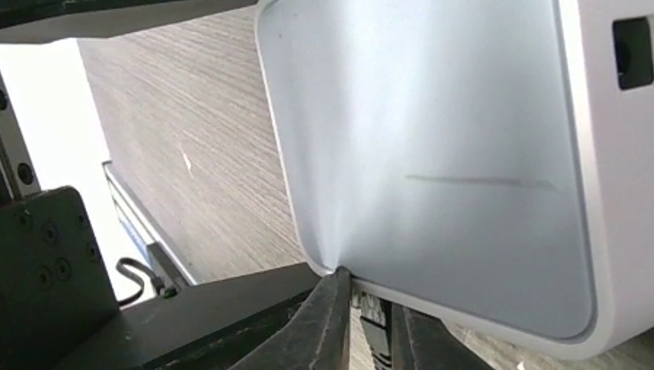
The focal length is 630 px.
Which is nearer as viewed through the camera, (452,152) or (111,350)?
(452,152)

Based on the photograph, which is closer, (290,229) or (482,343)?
(482,343)

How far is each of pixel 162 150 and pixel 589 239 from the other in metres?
0.385

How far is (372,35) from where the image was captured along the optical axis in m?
0.103

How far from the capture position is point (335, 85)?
122 millimetres

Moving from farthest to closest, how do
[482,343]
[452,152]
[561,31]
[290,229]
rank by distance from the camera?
[290,229], [482,343], [452,152], [561,31]

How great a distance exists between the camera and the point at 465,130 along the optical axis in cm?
8.5

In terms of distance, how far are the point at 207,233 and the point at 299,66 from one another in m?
0.262

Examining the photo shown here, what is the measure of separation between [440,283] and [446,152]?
0.95 inches

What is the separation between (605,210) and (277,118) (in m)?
0.101

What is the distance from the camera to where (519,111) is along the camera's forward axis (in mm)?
75

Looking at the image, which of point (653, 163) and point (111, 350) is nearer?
point (653, 163)

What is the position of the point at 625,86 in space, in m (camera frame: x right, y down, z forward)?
(0.034, -0.011, 0.070)

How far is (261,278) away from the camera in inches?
6.68

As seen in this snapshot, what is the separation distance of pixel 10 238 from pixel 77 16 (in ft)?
0.179

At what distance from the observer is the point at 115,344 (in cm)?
15.5

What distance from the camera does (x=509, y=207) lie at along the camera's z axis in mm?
81

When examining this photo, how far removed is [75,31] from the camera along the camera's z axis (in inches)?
5.91

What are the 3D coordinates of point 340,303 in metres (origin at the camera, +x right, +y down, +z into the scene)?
(0.003, 0.024, 0.125)

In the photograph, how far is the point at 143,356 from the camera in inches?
5.45

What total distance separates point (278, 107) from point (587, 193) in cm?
9.7

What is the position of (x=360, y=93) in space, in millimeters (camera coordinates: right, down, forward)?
(6, -16, 113)

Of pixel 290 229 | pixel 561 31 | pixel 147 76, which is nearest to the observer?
pixel 561 31
